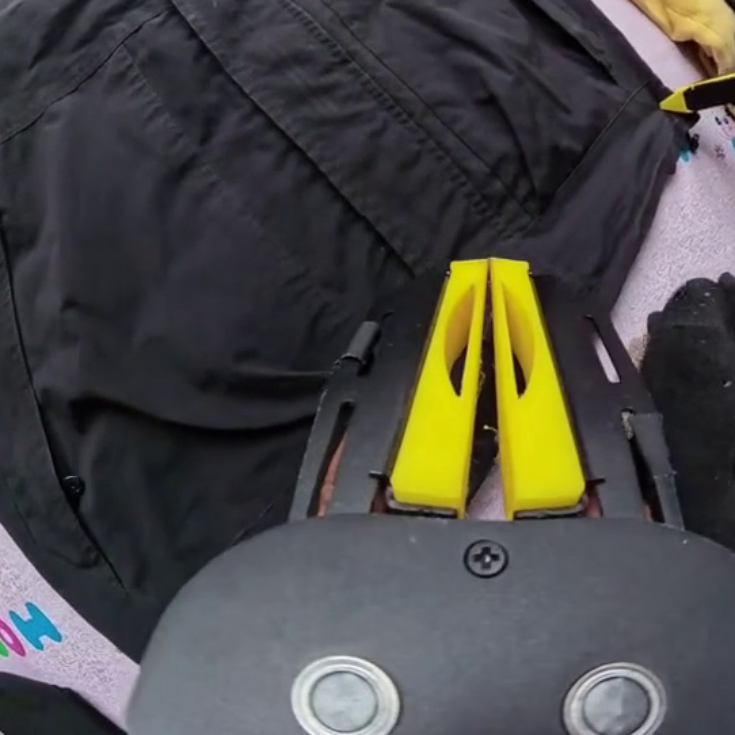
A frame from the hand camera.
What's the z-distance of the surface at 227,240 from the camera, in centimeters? Roughly 19.4 centimeters from the viewpoint.
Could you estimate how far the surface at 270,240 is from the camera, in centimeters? The camera is 19.7 centimeters from the surface at 270,240.
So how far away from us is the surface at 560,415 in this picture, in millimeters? Depth: 71 millimeters.
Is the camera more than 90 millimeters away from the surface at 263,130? Yes.
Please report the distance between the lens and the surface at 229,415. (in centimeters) 19.4 centimeters or so.
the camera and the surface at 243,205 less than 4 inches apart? No.
